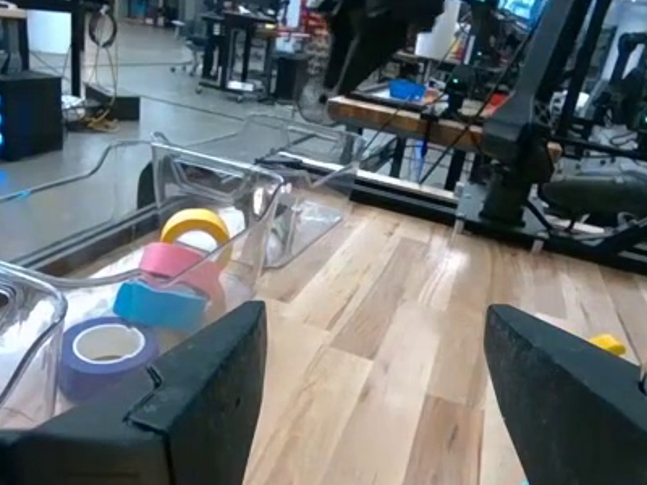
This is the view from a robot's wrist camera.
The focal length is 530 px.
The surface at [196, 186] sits 591 mm from the camera.
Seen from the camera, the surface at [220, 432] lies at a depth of 76 mm.
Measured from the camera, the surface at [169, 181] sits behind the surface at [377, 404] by 221 mm.
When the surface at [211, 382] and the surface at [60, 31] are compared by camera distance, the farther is the surface at [60, 31].
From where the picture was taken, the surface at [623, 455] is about 64 mm away.
